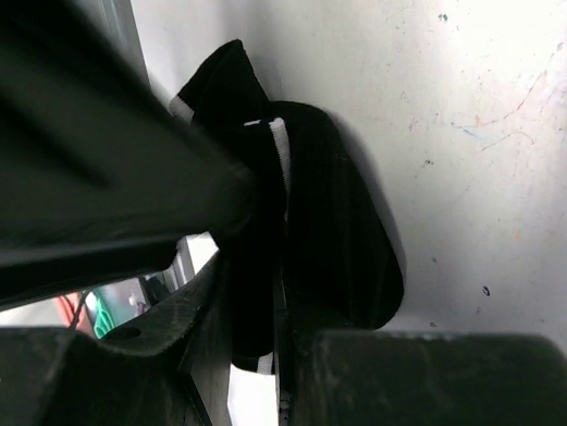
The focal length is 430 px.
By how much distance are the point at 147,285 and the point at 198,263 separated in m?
0.116

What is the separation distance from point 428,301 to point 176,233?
0.065 meters

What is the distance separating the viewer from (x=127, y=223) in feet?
0.255

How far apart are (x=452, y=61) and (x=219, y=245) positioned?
0.256 ft

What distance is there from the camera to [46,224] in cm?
6.7

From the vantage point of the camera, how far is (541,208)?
3.08 inches

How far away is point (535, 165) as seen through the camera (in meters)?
0.076

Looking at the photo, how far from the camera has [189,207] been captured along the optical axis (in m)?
0.088

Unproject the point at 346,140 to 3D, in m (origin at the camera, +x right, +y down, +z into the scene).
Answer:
(0.016, -0.019, 0.111)

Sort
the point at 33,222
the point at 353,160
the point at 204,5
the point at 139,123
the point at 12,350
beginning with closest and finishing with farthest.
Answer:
the point at 12,350 → the point at 33,222 → the point at 139,123 → the point at 353,160 → the point at 204,5

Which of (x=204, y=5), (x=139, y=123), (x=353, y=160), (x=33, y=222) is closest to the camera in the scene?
(x=33, y=222)

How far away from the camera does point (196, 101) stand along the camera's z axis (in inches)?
4.69

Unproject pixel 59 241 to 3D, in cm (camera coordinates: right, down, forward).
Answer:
(-3.7, 0.5, 6.9)

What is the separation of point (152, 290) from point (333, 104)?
0.862 feet

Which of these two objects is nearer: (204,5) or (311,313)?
(311,313)

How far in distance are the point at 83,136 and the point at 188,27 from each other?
0.307ft

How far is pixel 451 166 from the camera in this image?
0.295ft

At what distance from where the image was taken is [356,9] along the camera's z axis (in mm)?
93

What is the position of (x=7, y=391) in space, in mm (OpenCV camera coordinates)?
(-20, 13, 31)

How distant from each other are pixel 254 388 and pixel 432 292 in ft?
0.574

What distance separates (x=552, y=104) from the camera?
2.75 inches

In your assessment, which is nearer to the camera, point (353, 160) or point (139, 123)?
point (139, 123)

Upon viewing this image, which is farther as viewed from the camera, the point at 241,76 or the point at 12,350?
the point at 241,76
